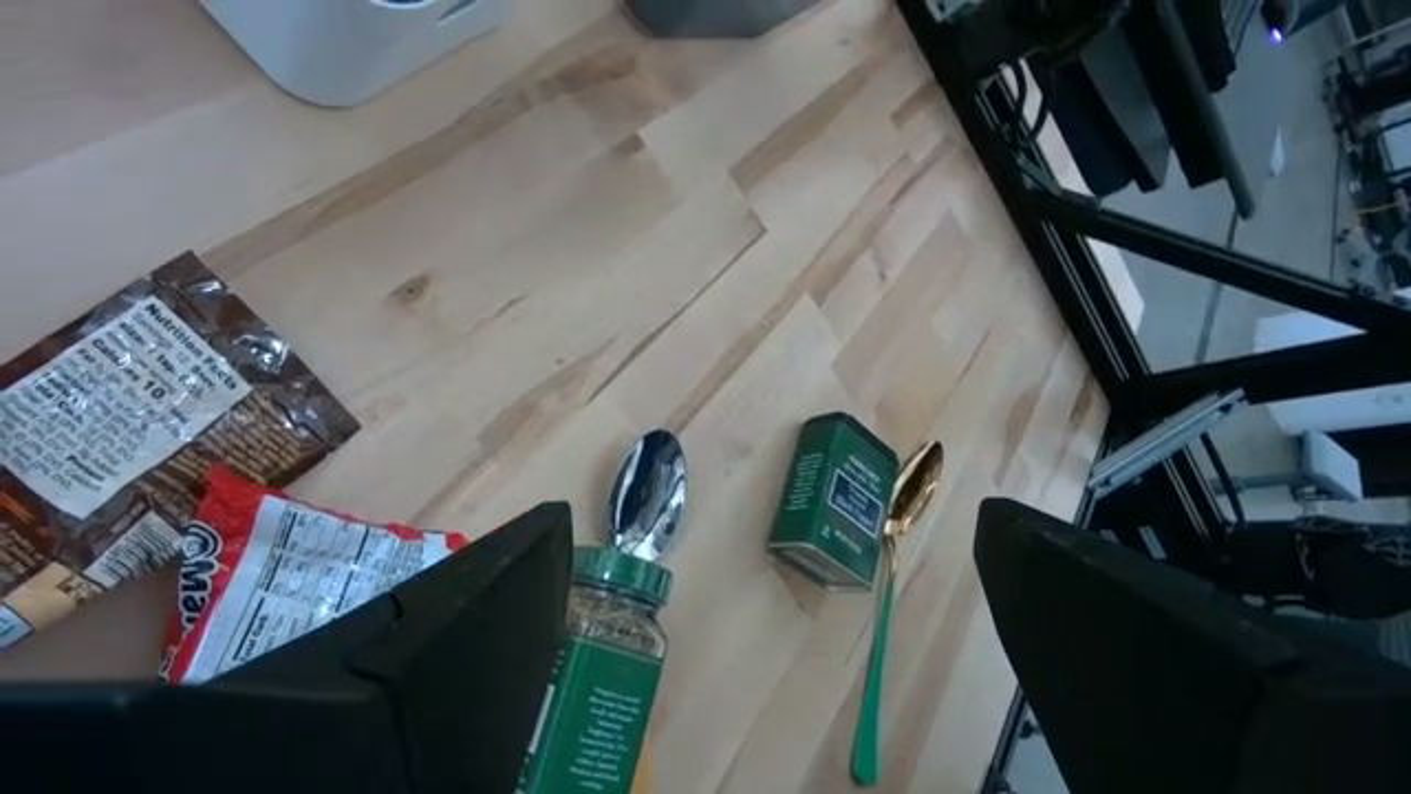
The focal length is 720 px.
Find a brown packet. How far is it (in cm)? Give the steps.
Location: (164, 387)
Edges: (53, 336), (180, 537)
Span in the image = √((180 − 53)² + (537 − 336)²) = 238 px
Actual span ≈ 6.8 cm
Depth = focal length × actual span / span in the image = 720 × 6.8 / 238 = 20.6 cm
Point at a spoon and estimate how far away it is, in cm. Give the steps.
Location: (649, 486)
Edges: (616, 482), (683, 504)
Span in the image = √((683 − 616)² + (504 − 482)²) = 71 px
Actual span ≈ 3.3 cm
Depth = focal length × actual span / span in the image = 720 × 3.3 / 71 = 33.5 cm
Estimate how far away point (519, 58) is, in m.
0.337
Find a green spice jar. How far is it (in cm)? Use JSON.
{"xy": [589, 731], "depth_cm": 25.5}
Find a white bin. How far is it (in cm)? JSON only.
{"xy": [336, 47], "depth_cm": 23.5}
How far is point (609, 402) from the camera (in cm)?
33.5
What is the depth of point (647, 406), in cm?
34.8
